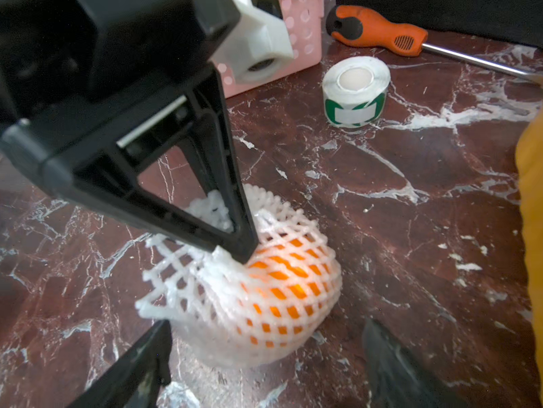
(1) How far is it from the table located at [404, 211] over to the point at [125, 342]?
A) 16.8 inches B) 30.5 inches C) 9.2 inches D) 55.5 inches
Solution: C) 9.2 inches
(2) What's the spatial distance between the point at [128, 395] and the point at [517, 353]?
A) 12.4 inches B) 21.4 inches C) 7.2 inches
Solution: C) 7.2 inches
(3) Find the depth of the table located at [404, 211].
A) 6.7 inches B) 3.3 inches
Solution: A) 6.7 inches
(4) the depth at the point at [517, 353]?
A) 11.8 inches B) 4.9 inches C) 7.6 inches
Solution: B) 4.9 inches
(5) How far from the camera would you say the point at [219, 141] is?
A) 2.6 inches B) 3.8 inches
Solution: B) 3.8 inches
